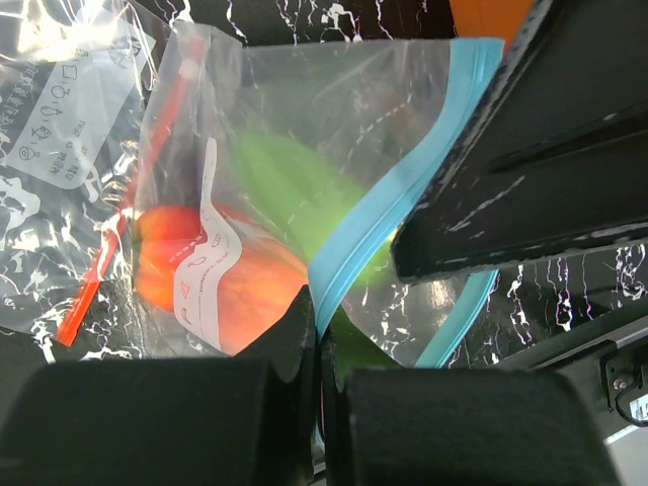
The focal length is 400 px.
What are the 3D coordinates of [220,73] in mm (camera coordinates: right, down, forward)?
(-86, -143, 322)

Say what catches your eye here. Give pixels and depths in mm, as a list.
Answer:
- red strip (85, 295): 315 mm

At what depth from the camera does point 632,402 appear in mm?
488

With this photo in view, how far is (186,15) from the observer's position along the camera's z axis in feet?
1.038

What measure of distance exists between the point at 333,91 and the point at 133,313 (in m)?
0.257

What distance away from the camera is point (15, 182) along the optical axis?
29.4 centimetres

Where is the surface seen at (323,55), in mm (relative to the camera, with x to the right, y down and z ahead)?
(-2, -170, 349)

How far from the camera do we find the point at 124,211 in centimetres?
31.7

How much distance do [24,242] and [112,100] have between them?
0.421 ft

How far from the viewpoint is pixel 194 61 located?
0.316 metres

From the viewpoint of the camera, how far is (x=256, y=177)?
326 mm

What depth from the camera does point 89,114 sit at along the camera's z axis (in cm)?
30.2

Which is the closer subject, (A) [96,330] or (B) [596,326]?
(A) [96,330]

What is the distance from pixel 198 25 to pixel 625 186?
338 mm

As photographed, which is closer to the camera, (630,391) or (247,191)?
(247,191)

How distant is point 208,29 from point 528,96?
1.016 feet

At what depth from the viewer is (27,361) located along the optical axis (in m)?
0.308

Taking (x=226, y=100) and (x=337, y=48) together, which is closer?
(x=226, y=100)
